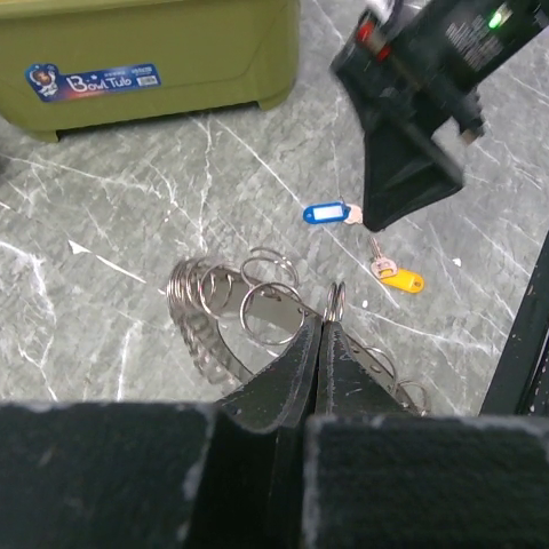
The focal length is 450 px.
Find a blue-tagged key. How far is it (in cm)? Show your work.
Position in the image: (333, 212)
Endpoints: (303, 215), (349, 210)
Size in the image = sqrt((349 - 303)^2 + (215 - 210)^2) = 46 px
Physical size ≈ 5.0 cm
Distance = focal length * physical size / size in the image = 450 * 5.0 / 46 = 48.9 cm
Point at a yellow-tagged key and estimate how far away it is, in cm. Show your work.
Position in the image: (406, 280)
Endpoints: (391, 275), (423, 286)
Size in the image = sqrt((423 - 391)^2 + (286 - 275)^2) = 34 px
Physical size ≈ 3.3 cm
Distance = focal length * physical size / size in the image = 450 * 3.3 / 34 = 43.7 cm
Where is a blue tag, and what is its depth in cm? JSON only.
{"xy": [50, 85], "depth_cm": 44.0}
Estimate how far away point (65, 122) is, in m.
0.486
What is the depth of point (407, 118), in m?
0.242
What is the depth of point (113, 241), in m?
0.454
